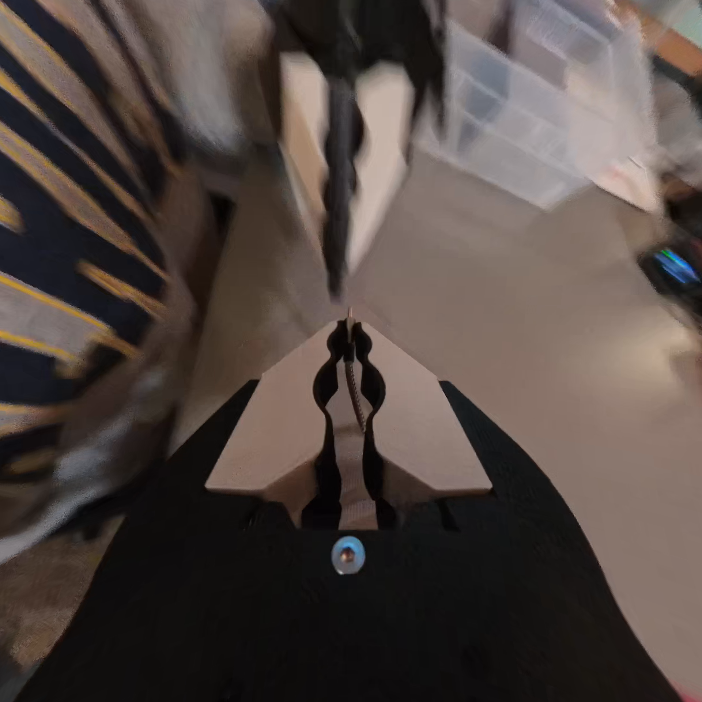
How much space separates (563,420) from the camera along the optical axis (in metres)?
0.293

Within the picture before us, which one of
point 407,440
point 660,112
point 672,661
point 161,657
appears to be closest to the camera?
point 161,657

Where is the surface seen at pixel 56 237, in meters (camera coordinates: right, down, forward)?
(-0.110, -0.042, 0.110)

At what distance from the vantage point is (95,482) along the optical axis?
0.785ft

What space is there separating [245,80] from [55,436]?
0.858 feet

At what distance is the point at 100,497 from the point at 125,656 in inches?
13.41

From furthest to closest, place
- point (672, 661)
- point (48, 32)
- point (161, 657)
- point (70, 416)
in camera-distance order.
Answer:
point (672, 661), point (70, 416), point (48, 32), point (161, 657)

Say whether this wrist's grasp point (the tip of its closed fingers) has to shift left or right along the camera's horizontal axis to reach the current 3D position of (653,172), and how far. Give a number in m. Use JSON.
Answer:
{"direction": "right", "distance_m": 0.485}

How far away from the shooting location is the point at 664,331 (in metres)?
0.377

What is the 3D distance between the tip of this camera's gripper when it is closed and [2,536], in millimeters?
309

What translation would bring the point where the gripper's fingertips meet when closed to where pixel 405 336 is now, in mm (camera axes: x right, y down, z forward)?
(48, 0, 108)

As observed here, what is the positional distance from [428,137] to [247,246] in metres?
0.227

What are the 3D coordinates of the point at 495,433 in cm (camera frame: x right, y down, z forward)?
(3.8, 2.2, 7.8)

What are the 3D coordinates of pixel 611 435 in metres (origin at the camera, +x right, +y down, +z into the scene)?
(0.272, 0.088, 0.308)

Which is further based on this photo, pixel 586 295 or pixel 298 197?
pixel 586 295

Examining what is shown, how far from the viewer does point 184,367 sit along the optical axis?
0.229 meters

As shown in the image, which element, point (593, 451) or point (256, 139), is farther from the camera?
point (593, 451)

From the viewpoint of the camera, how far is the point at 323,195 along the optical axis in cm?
15.4

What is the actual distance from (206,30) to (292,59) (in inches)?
4.53

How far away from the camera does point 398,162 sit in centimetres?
15.5

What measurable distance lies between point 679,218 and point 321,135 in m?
0.673

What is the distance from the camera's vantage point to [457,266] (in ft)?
0.982

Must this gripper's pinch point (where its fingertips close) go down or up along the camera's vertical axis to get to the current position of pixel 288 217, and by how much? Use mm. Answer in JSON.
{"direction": "up", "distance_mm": 102}

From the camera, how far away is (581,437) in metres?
0.295

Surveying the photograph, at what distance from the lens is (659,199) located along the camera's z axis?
447 mm

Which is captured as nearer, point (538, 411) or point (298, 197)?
point (298, 197)

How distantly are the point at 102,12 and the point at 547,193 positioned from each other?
1.303 ft
